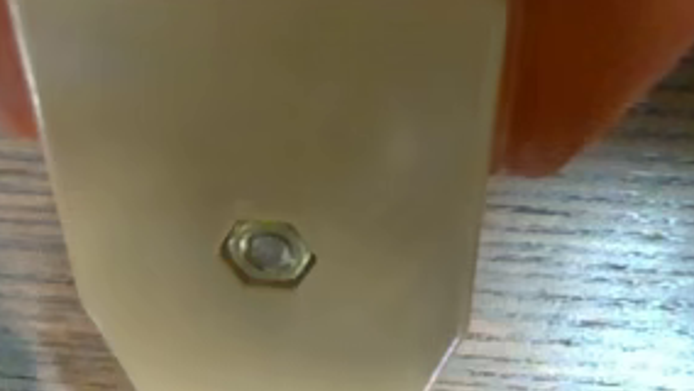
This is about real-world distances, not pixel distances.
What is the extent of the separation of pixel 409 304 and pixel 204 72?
0.083 feet

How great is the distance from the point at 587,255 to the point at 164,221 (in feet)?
0.144

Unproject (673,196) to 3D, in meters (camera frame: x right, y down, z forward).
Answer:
(0.033, 0.000, 0.077)

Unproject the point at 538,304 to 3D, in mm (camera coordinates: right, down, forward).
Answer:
(21, 12, 87)

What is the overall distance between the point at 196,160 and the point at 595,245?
0.142 ft

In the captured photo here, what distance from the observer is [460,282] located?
0.211 feet

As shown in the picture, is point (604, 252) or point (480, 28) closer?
point (480, 28)

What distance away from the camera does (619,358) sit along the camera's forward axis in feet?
0.295

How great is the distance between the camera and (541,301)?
0.087 metres

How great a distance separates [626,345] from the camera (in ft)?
0.292

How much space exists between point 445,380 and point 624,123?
39 mm

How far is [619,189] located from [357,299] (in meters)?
0.030

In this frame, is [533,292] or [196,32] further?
[533,292]

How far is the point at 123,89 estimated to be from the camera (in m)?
0.058

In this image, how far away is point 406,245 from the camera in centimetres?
6.3

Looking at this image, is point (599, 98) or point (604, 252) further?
point (604, 252)

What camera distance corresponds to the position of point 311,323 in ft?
0.226

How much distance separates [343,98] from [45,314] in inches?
2.27

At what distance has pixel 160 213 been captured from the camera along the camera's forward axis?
6.4 centimetres

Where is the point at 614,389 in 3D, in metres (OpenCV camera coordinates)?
(0.032, 0.023, 0.093)

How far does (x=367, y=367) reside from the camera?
71mm
